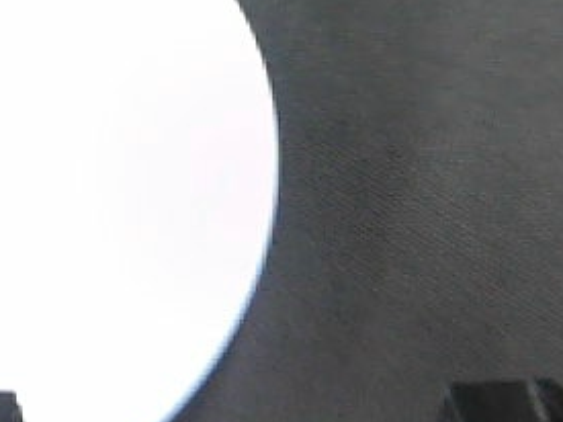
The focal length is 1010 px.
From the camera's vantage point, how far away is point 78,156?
279mm

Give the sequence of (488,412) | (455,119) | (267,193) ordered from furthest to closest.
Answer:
(455,119)
(267,193)
(488,412)

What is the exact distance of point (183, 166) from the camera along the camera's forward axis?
0.905ft

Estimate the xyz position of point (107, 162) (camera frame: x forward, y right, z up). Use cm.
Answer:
(27.8, -4.8, 1.3)

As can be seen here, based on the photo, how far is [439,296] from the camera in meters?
0.284

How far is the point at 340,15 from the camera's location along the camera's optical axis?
0.300 metres

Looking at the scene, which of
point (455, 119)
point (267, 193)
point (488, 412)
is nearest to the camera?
point (488, 412)

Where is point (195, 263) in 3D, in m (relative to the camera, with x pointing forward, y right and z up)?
(0.268, -0.023, -0.014)

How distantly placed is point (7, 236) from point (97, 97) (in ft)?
0.152

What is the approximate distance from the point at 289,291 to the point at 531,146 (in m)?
0.081

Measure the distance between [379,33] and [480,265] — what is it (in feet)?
0.241

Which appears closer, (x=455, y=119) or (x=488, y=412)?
(x=488, y=412)

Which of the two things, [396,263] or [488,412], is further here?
[396,263]

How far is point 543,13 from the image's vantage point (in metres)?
0.303

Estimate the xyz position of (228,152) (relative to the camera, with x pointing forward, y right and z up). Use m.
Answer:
(0.274, -0.014, 0.016)

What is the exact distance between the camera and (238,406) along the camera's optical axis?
27.5 centimetres

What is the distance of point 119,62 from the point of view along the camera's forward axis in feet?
0.930

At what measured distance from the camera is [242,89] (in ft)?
0.905

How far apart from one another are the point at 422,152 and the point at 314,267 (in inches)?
1.81

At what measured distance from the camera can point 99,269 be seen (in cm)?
27.1

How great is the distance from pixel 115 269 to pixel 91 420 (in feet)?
0.132

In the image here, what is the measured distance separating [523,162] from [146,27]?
11.4cm
